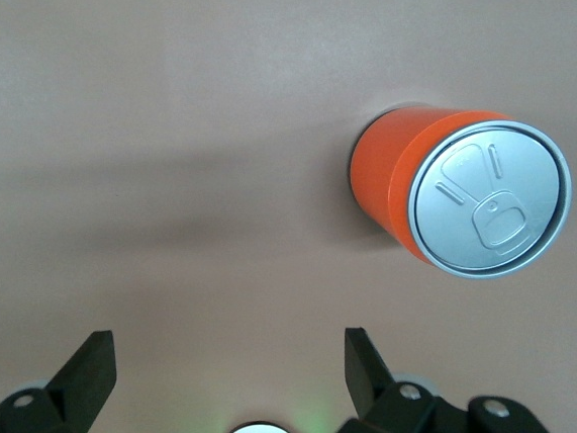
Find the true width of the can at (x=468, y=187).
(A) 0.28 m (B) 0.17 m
(B) 0.17 m
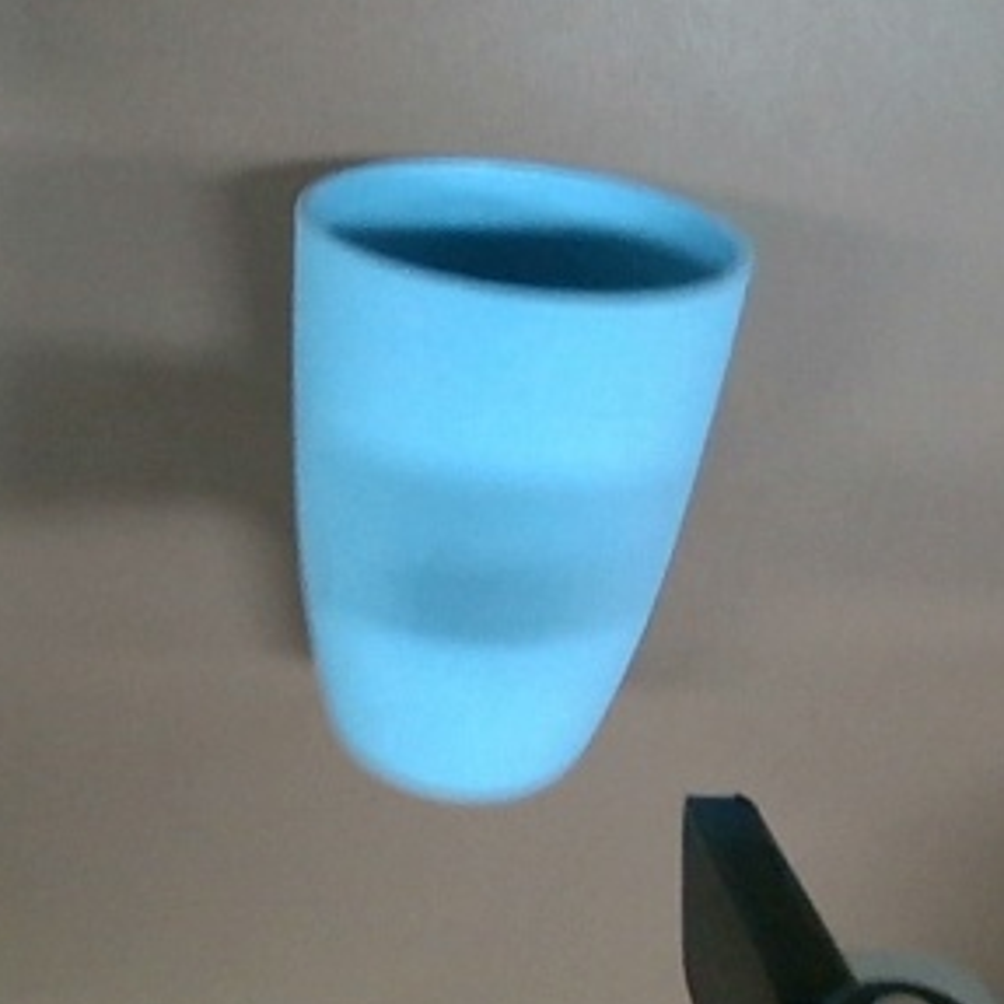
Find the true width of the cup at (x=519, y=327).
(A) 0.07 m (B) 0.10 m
(A) 0.07 m
